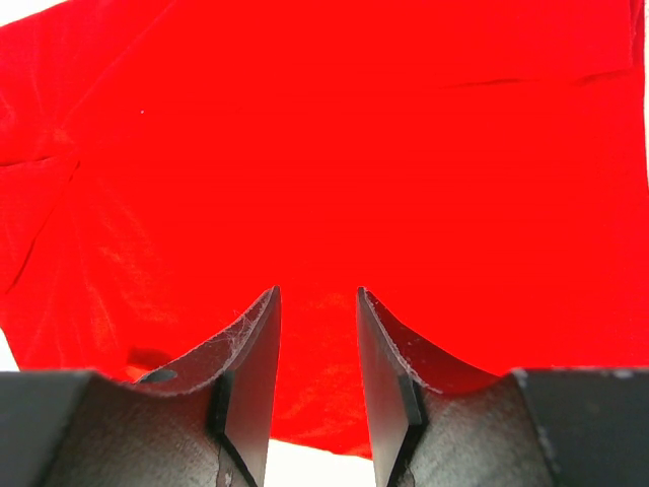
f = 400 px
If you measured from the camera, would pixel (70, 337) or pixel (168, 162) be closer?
pixel (168, 162)

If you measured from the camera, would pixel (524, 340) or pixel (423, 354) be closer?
pixel (423, 354)

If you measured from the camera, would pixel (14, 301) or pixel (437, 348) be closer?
pixel (437, 348)

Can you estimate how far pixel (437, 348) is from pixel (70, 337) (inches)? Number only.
16.7

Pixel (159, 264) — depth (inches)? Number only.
12.7

